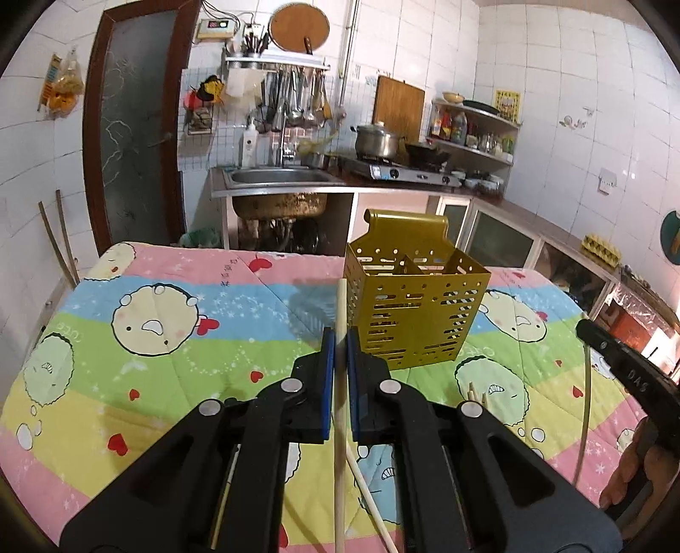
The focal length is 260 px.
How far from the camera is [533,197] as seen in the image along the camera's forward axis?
1558mm

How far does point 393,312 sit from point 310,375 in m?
0.179

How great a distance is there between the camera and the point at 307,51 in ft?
3.660

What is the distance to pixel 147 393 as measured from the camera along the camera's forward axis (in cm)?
19.6

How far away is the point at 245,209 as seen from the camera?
1.045 meters

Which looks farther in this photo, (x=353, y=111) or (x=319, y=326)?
(x=353, y=111)

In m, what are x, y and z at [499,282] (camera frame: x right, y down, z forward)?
(0.340, 0.025, 0.489)

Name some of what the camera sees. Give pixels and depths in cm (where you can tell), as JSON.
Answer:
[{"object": "pale wooden chopstick", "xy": [339, 306]}, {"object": "gold perforated utensil holder", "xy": [415, 306], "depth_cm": 25.0}, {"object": "cartoon-print quilt", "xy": [170, 298], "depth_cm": 32.7}]

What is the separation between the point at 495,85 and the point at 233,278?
2485mm

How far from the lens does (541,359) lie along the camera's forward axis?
30.3 centimetres

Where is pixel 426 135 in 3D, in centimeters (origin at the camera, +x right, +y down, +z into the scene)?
(67.2, -105.2, 177.6)

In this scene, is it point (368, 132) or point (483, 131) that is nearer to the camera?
point (368, 132)

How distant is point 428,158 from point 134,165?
5.662 feet

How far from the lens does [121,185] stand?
1.043 meters

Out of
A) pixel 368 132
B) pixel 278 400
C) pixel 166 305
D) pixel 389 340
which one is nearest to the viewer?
pixel 278 400

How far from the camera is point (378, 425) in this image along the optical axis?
0.061 metres

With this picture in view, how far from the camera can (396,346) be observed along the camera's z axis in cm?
27.1

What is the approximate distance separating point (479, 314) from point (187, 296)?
1.524ft
